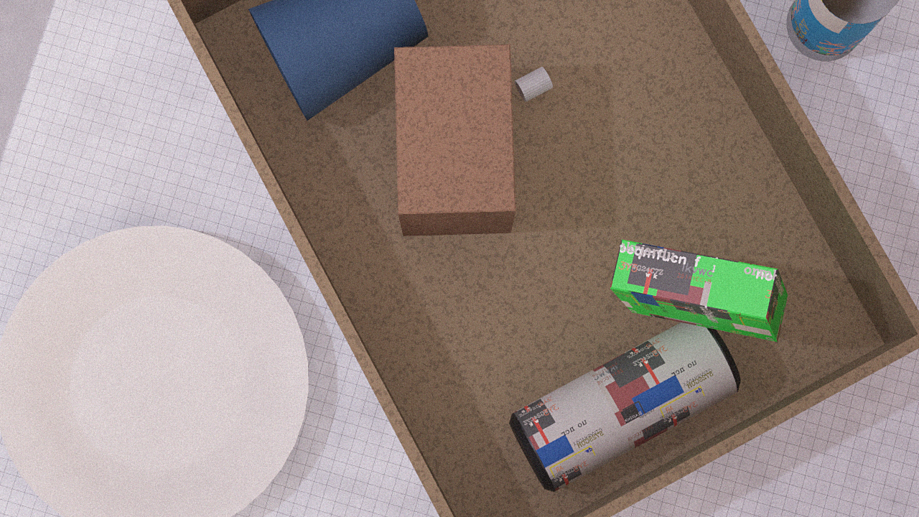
<question>Depth estimate for the cup at (334, 43), please. (in centimeters)</question>
<answer>About 93.5 centimetres</answer>
<question>How far does the box at (454, 140) sit from the can at (624, 403) in centimeters?</question>
<answer>About 18.3 centimetres</answer>
<question>Say the depth of the can at (624, 403). (in centimeters)</question>
<answer>About 92.4 centimetres</answer>
<question>please estimate depth for point (444, 250)
(in centimeters)</question>
<answer>About 98.9 centimetres</answer>
<question>So how far away from us is the plate at (151, 378) in this picture in centimeters?</question>
<answer>About 97.7 centimetres</answer>
<question>Checking: how far is point (412, 34) from my camera right now in centimeters?</question>
<answer>About 95.5 centimetres</answer>
